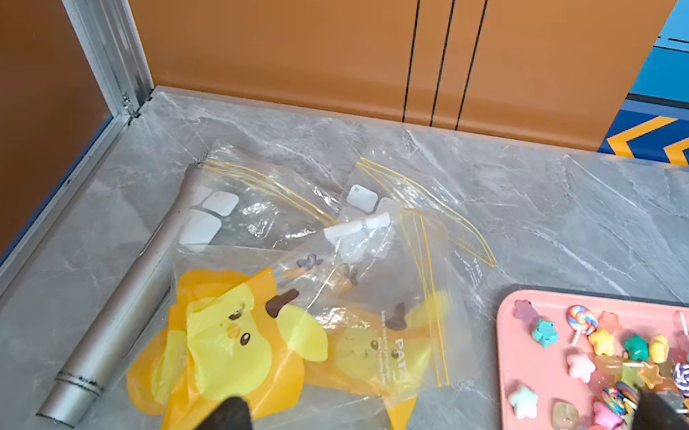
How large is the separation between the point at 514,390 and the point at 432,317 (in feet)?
0.30

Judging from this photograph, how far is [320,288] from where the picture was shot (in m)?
0.35

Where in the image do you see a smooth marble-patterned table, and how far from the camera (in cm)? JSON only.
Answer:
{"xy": [687, 240], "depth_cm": 45.9}

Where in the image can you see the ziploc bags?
[371,255]

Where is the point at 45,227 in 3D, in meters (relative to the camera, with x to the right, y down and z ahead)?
(-0.262, 0.006, 0.490)

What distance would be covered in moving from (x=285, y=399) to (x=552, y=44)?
1.393 ft

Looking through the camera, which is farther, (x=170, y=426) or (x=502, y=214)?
(x=502, y=214)

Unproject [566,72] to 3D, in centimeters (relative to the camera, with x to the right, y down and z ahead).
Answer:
(26.6, -16.0, 49.4)

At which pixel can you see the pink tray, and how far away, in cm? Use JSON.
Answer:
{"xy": [513, 395], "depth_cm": 36.2}

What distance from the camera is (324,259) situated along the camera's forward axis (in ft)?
1.14

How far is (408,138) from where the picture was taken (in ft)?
1.81

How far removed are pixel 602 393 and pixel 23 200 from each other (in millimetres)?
540

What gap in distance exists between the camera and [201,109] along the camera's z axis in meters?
0.57

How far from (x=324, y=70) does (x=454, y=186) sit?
0.685 ft

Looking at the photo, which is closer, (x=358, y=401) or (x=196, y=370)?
(x=196, y=370)

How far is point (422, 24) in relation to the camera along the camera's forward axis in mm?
488

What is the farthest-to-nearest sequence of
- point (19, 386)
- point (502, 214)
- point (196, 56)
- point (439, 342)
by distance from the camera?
point (196, 56) > point (502, 214) > point (19, 386) > point (439, 342)

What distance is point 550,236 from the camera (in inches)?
18.31

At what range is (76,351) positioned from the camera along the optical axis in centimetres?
37.9

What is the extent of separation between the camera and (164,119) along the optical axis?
1.845 ft
